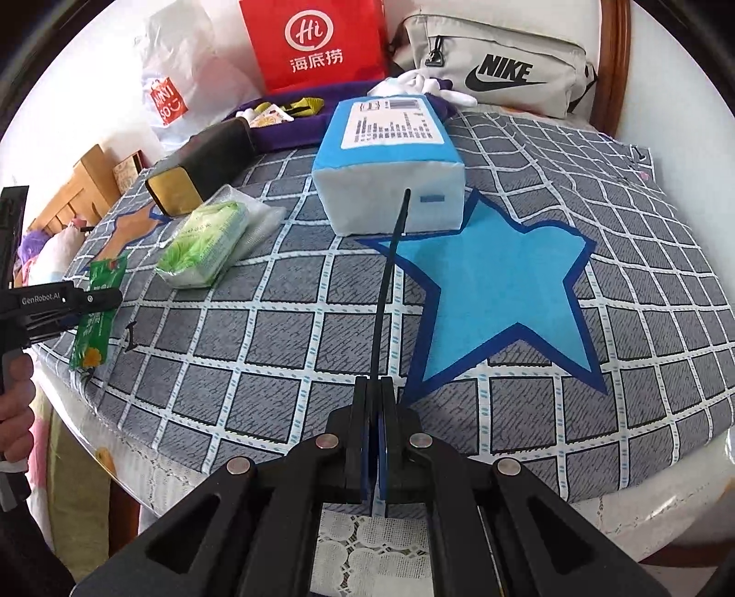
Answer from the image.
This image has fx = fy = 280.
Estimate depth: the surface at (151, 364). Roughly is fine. 15 cm
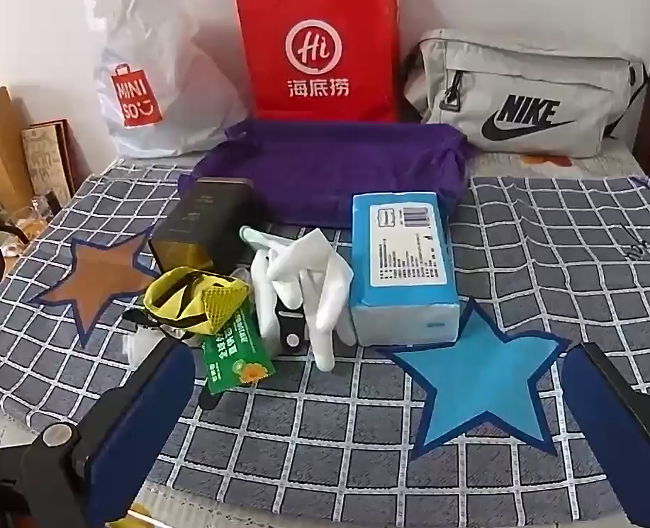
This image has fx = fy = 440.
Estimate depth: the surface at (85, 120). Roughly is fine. 88 cm
